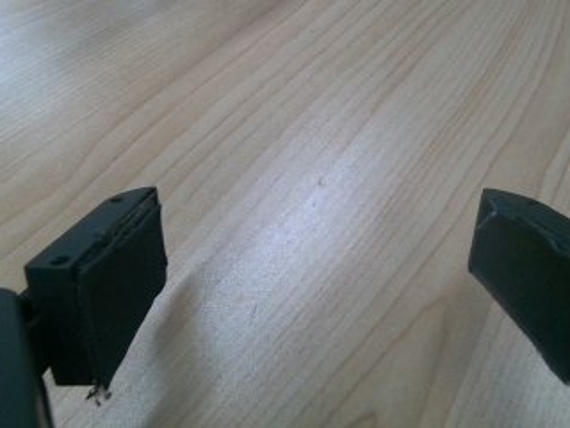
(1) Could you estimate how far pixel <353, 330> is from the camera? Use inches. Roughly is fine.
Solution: 4 inches.
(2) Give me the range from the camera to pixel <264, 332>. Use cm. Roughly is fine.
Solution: 11 centimeters.
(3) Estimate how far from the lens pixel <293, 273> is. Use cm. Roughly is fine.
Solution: 12 centimeters.
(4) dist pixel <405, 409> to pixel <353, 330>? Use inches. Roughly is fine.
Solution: 1 inch.
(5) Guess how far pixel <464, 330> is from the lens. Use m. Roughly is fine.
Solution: 0.11 meters.
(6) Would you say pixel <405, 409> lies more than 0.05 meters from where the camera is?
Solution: Yep.
